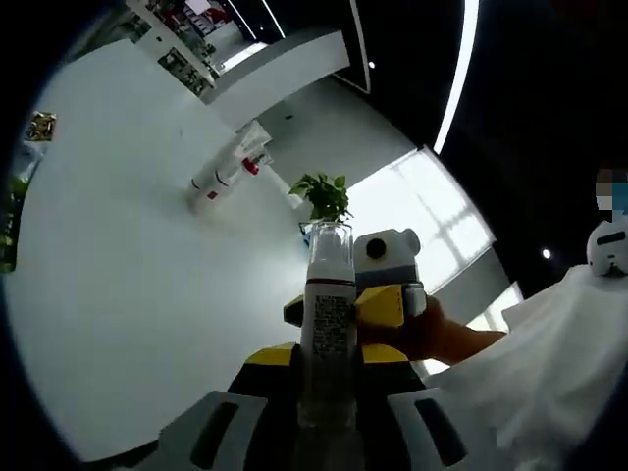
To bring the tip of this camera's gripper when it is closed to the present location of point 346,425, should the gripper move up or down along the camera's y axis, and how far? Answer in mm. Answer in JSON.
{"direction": "down", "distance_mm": 39}

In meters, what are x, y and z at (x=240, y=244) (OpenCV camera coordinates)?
(-0.172, -0.006, 0.409)

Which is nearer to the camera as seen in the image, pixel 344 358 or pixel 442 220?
pixel 344 358

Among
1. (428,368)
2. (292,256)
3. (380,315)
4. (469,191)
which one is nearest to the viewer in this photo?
(380,315)

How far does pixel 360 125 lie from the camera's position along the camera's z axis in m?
2.707

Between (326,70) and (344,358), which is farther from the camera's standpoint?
(326,70)

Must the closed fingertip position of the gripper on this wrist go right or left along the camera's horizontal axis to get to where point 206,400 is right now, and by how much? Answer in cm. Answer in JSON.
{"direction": "left", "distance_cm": 4.0}

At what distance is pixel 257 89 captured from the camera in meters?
1.947

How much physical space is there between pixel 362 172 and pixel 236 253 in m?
2.582

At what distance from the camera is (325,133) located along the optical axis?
2.767 m

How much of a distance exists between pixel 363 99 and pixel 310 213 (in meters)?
2.847

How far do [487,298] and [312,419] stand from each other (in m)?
3.148

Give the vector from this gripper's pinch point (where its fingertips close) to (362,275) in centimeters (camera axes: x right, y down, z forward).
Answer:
(4.5, -2.0, 10.0)

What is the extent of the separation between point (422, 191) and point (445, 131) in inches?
35.96

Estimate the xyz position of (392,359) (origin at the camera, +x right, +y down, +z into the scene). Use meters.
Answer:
(0.032, 0.052, 0.082)

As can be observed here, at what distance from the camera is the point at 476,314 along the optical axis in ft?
7.097

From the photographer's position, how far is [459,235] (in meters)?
2.334

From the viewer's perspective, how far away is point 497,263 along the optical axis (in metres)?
2.175

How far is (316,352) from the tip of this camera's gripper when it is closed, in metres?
0.031

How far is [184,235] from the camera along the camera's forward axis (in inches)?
10.19

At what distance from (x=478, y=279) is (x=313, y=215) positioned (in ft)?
8.142

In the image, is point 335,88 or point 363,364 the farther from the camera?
point 335,88

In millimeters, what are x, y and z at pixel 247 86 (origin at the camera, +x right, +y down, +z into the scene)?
(-927, -1967, 1838)

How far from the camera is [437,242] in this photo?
7.827 ft

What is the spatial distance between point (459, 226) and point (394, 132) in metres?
1.636

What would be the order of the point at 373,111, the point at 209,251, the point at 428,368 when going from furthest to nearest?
the point at 373,111, the point at 428,368, the point at 209,251

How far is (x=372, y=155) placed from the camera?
263.7cm
